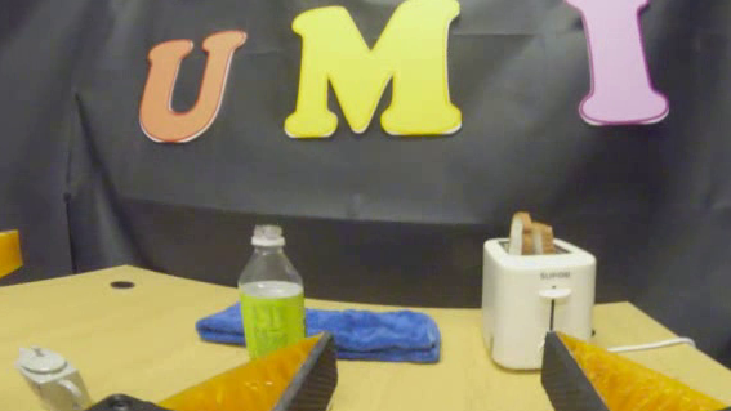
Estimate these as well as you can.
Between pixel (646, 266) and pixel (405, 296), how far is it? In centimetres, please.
Straight line: 44.2 centimetres.
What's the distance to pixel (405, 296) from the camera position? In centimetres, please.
The depth is 74.9 centimetres.
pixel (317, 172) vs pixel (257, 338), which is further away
Pixel (317, 172) is the more distant one.
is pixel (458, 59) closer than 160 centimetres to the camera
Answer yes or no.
yes
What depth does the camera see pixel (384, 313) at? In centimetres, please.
The camera is 62.6 centimetres from pixel (384, 313).
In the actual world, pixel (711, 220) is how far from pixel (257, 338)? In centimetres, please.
About 71.1 centimetres, straight-line.
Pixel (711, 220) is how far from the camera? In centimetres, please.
Looks like 52.2 centimetres.
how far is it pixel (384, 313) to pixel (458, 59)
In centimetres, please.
I'd say 52.1 centimetres.
